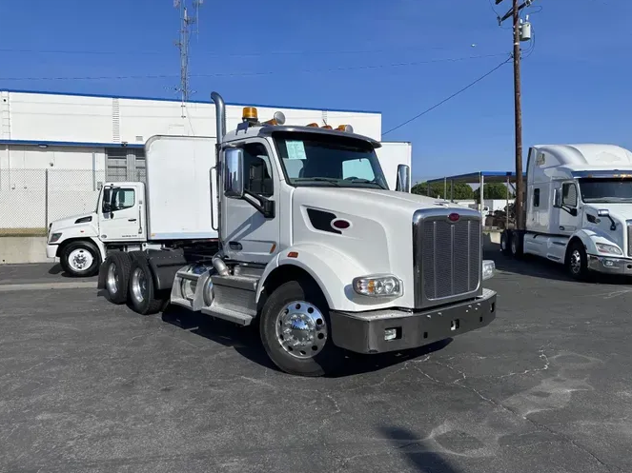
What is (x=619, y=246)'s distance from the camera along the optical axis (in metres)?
11.6

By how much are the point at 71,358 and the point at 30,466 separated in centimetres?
267

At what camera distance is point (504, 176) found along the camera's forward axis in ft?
90.5

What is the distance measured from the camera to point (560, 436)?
12.9ft

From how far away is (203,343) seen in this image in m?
6.70

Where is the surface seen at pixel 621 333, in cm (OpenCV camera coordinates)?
(408, 130, 717)

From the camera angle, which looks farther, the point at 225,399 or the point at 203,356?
the point at 203,356

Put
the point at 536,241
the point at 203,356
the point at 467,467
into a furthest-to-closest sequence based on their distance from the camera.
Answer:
the point at 536,241, the point at 203,356, the point at 467,467

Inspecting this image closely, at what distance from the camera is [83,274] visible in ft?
43.4

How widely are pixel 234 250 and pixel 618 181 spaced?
10448mm

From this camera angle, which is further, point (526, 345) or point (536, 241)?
point (536, 241)

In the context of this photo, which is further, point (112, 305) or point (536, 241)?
point (536, 241)

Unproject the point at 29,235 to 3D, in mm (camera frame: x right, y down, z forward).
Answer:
(-9043, -30, 16874)

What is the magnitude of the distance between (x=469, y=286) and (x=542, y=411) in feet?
4.50

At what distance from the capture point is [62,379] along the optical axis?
17.2 feet

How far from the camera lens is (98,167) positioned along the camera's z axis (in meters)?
27.2

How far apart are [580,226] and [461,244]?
9.16 meters

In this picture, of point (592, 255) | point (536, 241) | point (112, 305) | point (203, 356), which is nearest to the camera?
point (203, 356)

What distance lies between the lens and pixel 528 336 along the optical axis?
7021 millimetres

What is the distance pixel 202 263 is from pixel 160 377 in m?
2.52

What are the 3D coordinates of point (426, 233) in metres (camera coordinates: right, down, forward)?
(0.99, -0.03, 4.81)

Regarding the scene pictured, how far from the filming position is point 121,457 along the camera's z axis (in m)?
3.62

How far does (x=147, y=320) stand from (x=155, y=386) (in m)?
3.16
